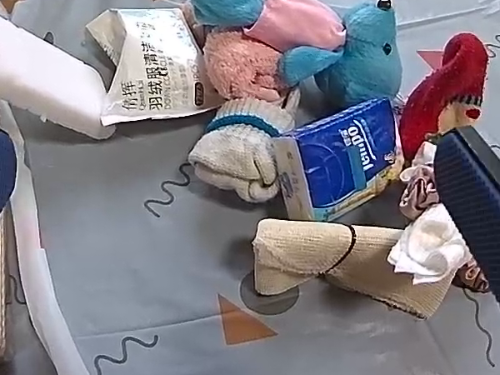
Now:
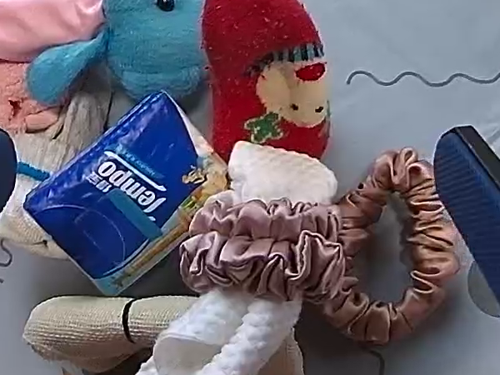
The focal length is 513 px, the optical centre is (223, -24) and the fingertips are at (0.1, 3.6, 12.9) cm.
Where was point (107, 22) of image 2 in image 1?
[348, 46]
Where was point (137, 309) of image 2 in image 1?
[360, 230]
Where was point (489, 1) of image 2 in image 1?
out of view
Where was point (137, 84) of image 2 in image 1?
[357, 92]
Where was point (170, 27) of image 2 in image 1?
[386, 64]
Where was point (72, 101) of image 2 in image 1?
[295, 89]
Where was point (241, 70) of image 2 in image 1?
[444, 98]
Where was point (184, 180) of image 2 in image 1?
[385, 158]
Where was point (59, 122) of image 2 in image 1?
[282, 100]
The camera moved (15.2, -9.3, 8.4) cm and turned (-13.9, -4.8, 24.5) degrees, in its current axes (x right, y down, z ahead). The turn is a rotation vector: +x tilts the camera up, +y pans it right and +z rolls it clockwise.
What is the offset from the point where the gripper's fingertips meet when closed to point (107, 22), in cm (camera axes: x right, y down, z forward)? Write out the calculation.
Same point in image 1: (348, 46)
Lens distortion: small
Corrected for the turn = (348, 46) rotated by (13.9, 4.8, -24.5) degrees = (387, -145)
Shift in x = 387 - 107 = 280 px
Pixels from centre = 387 - 223 = 164 px
Depth = (focal length · move right - pixels from centre · move ahead) / shift = (513 · 15.2 - 164 · 8.4) / 280 = (7797.6 - 1377.6) / 280 = 6420 / 280 = 22.9 cm
Right of the camera = (x - centre x) · depth / focal length = (107 - 223) · 22.9 / 513 = -5.2 cm
Down from the camera = (y - centre y) · depth / focal length = (22 - (-24)) · 22.9 / 513 = 2.1 cm
From the fingertips = (right, down, depth) - fingertips = (-5.2, 2.1, 22.9) - (0.1, 3.6, 12.9) = (-5.3, -1.5, 10.0) cm
Is that point where the fingertips would close? no
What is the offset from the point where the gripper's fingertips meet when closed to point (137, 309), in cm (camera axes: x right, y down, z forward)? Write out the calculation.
Same point in image 1: (360, 230)
Lens distortion: too large to triangulate
Estimated depth ≈ 15.4 cm
Right of the camera ≈ -3.1 cm
Down from the camera ≈ 11.9 cm
From the fingertips = (right, down, depth) - fingertips = (-3.1, 11.9, 15.4) - (0.1, 3.6, 12.9) = (-3.2, 8.3, 2.5) cm
Is that point where the fingertips would close? no
